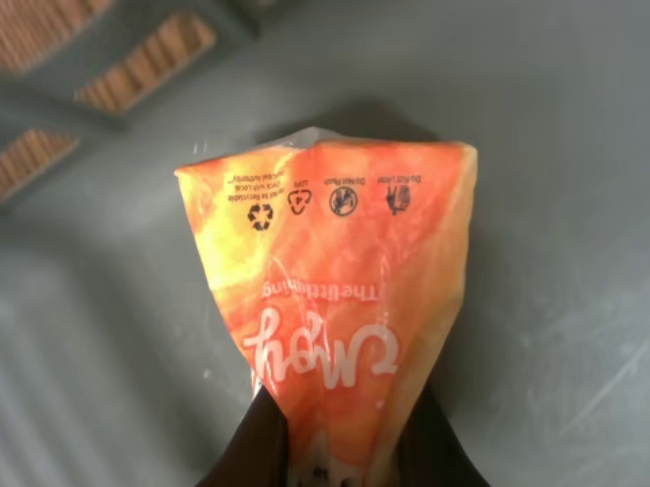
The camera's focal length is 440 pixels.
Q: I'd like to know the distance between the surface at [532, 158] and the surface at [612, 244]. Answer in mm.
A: 24 mm
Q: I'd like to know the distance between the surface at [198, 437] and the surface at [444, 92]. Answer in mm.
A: 104 mm
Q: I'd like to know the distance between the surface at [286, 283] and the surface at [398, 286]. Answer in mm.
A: 19 mm
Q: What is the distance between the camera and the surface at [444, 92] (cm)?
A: 9 cm
